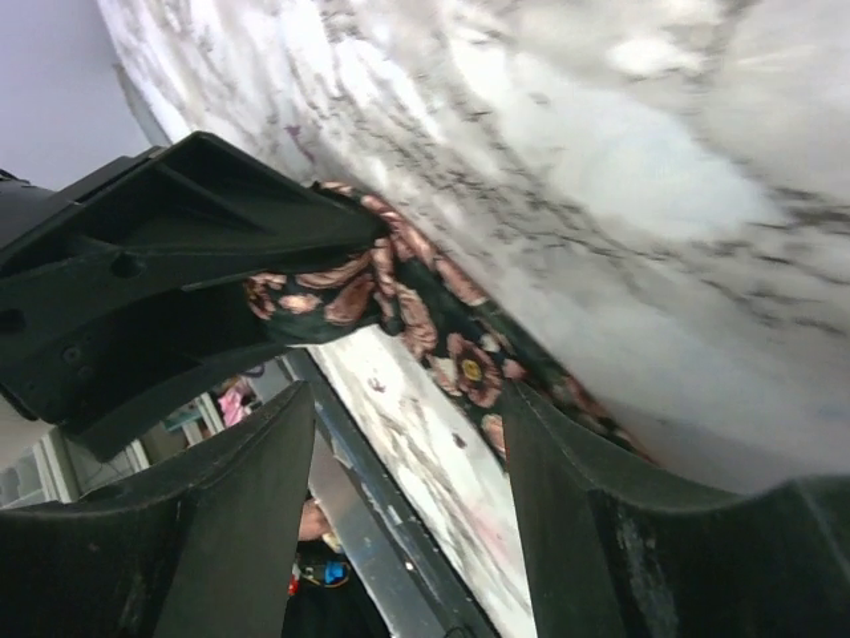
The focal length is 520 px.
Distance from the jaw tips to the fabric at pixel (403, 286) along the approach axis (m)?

Something like 0.046 meters.

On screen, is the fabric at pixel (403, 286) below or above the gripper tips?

The fabric at pixel (403, 286) appears above the gripper tips in the camera image.

